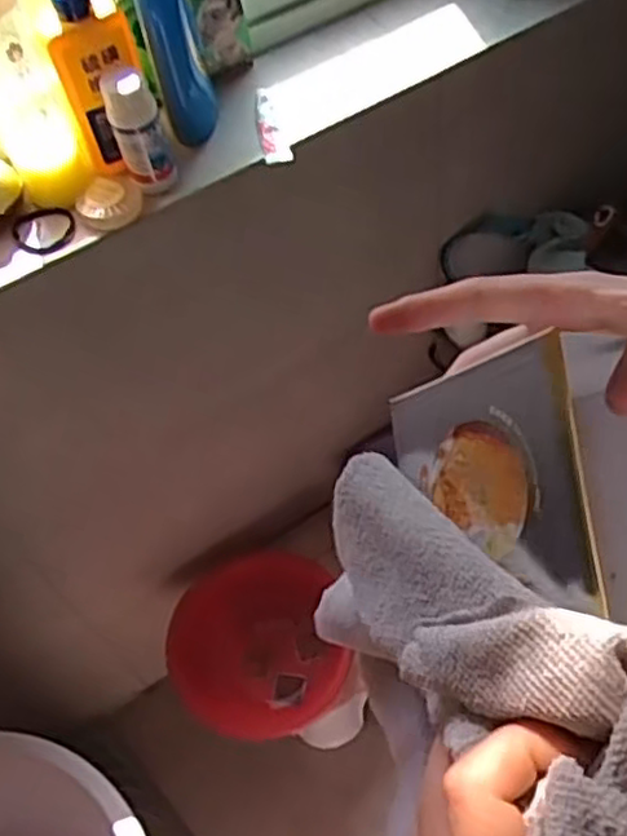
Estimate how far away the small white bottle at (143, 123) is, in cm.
72.5
